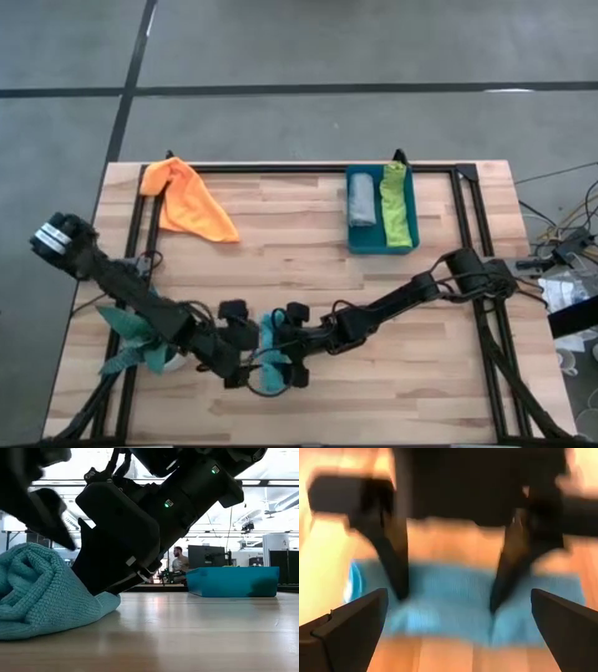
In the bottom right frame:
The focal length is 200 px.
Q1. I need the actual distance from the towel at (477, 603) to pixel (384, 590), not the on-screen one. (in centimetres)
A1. 10 cm.

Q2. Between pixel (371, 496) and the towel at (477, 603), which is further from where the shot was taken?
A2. The towel at (477, 603).

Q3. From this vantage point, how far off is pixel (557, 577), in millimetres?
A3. 194 mm.

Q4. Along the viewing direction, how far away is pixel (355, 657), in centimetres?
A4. 7 cm.

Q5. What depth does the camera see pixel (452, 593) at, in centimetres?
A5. 18 cm.

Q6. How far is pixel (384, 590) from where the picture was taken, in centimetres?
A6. 10 cm.

